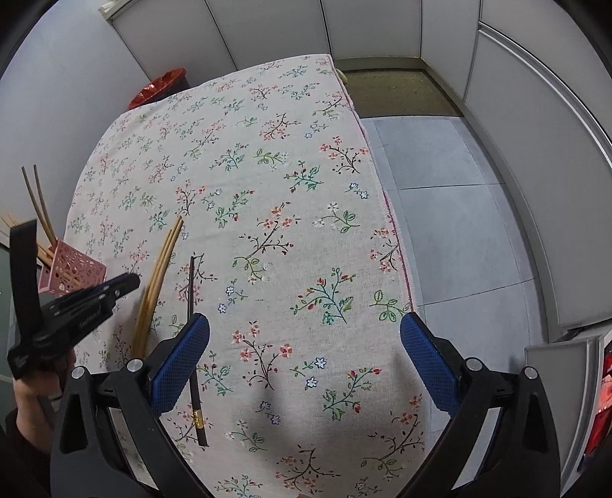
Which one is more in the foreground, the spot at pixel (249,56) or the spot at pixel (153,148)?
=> The spot at pixel (153,148).
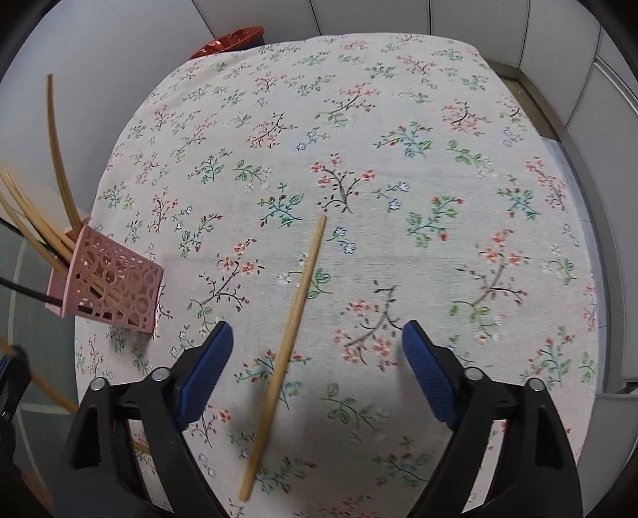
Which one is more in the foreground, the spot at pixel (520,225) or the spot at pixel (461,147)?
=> The spot at pixel (520,225).
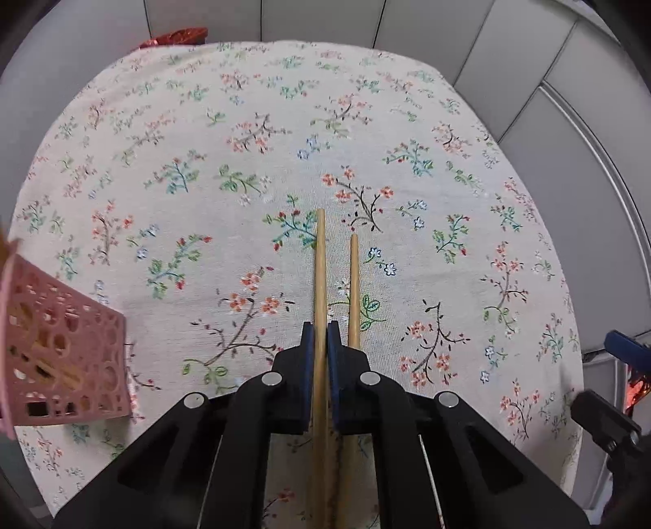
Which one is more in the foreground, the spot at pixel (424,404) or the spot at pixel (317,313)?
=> The spot at pixel (424,404).
